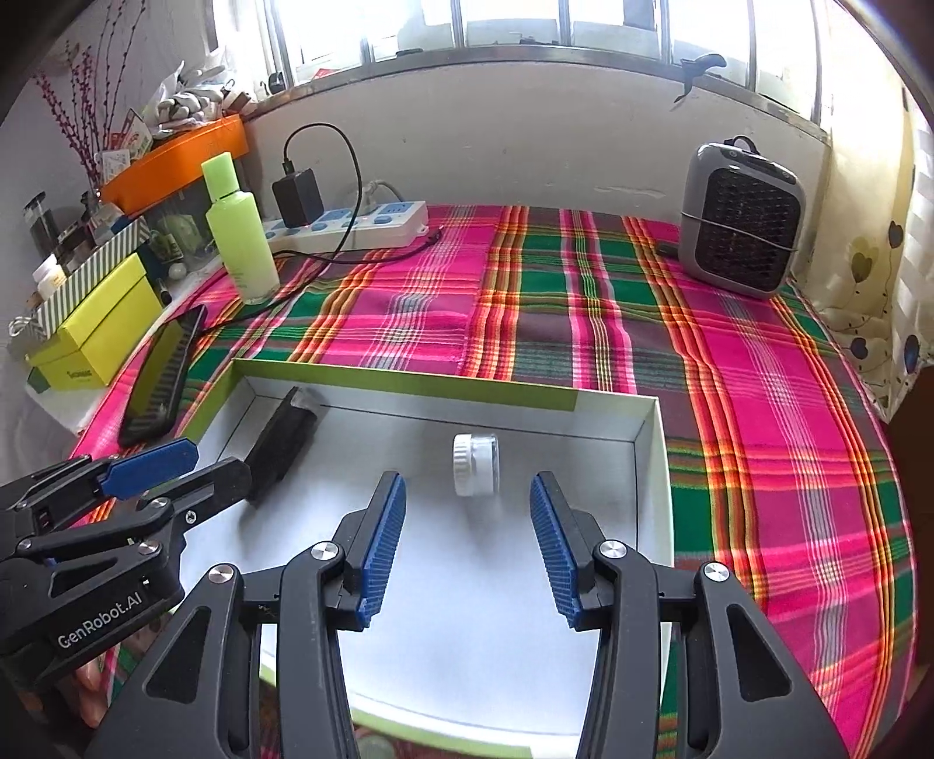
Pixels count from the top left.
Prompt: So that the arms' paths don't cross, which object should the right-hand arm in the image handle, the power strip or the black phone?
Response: The power strip

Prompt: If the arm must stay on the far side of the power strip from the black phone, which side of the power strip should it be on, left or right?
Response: Right

